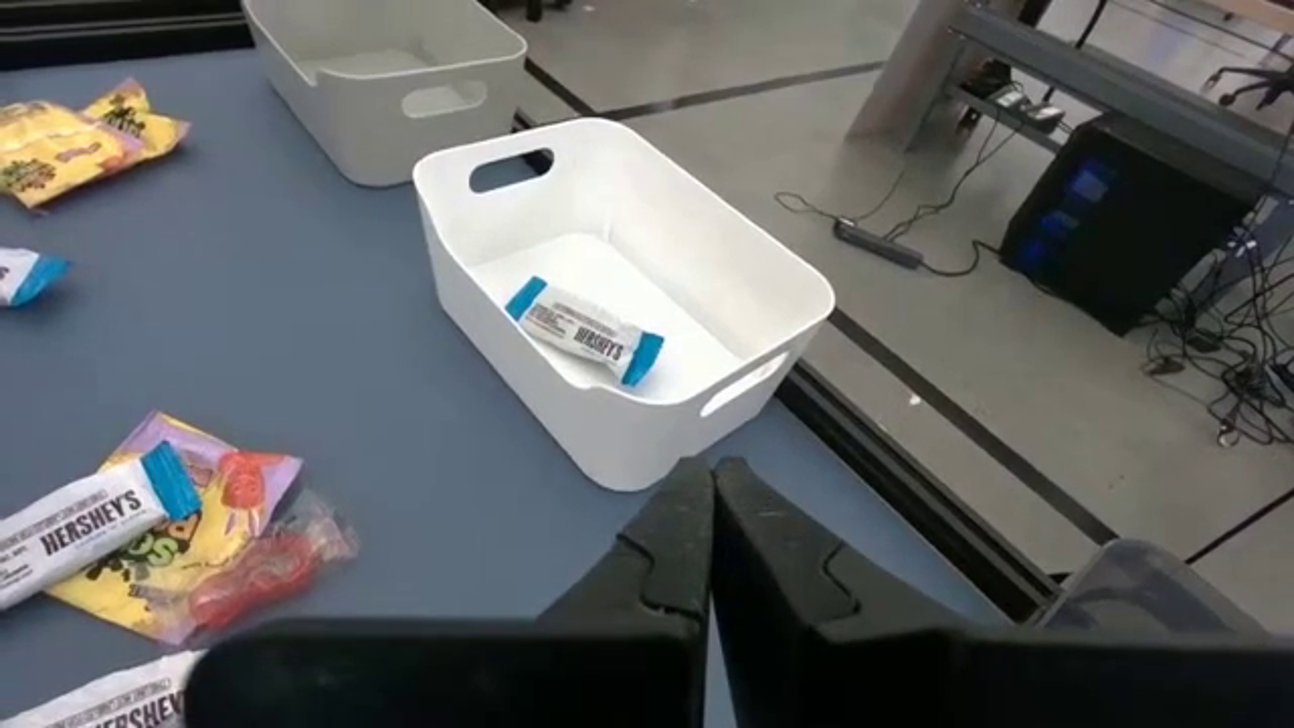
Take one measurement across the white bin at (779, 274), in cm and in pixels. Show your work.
Real size ≈ 15.2 cm
Edges: (493, 369), (704, 186)
Apparent size = √((704 − 493)² + (369 − 186)²) = 279 px
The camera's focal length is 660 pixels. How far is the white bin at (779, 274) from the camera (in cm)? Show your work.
Depth = focal length × real size ÷ apparent size = 660 × 15.2 ÷ 279 = 36.0 cm
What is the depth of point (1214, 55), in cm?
239.1
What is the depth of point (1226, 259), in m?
1.887
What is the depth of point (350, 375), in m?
0.332
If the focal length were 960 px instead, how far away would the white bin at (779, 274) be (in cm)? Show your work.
Depth = focal length × real size ÷ apparent size = 960 × 15.2 ÷ 279 = 52.3 cm
